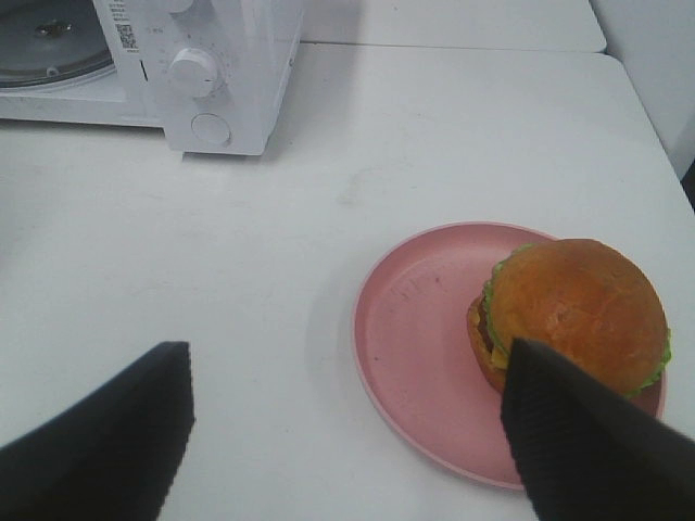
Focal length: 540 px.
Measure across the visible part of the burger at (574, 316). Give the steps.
Physical size ≈ 13.0 cm
Endpoints: (468, 311), (665, 321)
Apparent size = sqrt((665 - 468)^2 + (321 - 311)^2) = 197 px
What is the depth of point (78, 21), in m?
0.61
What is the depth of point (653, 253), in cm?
46.4
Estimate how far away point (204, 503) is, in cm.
33.1
